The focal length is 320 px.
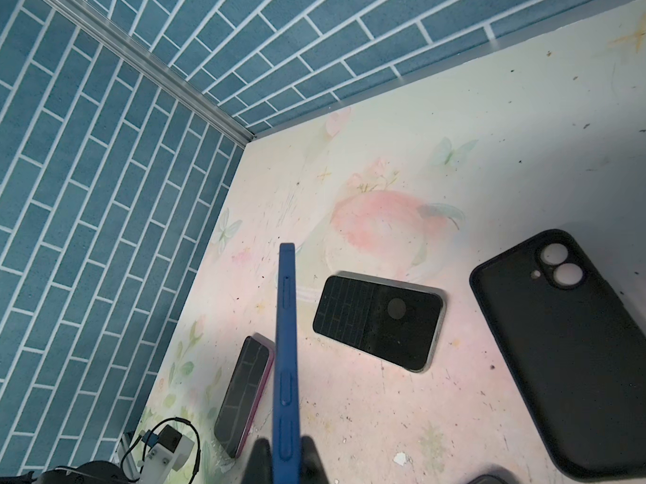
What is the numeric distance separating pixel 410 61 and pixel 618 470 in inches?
18.14

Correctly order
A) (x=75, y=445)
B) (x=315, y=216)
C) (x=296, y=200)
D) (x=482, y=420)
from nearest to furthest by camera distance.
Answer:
(x=482, y=420) → (x=315, y=216) → (x=296, y=200) → (x=75, y=445)

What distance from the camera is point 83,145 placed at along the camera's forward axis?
0.59 meters

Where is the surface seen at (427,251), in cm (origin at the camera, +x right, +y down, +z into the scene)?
(10.3, 1.1, 34.4)

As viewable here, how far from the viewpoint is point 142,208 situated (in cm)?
66.7

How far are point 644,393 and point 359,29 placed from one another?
0.45 meters

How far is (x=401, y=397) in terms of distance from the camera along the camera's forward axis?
29.8 cm

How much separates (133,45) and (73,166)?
0.26 metres

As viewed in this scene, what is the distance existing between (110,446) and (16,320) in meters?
0.33

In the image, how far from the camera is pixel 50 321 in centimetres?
55.3

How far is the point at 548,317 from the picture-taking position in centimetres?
25.5

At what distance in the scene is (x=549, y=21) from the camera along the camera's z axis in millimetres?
375

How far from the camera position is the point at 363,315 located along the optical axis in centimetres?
35.3

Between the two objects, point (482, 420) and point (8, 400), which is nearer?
point (482, 420)

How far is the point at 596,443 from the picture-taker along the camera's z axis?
21.2cm

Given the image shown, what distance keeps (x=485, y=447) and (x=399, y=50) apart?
17.66 inches

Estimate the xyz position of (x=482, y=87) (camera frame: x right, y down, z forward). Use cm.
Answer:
(16.6, -15.3, 38.6)

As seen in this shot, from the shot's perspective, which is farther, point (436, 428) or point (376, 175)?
point (376, 175)

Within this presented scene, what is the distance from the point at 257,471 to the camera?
0.236 feet

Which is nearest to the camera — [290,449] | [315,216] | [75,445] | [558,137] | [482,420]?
[290,449]

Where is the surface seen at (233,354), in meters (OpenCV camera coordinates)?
(-0.147, 0.174, 0.493)

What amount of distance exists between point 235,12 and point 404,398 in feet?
1.77

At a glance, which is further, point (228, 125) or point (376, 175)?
point (228, 125)
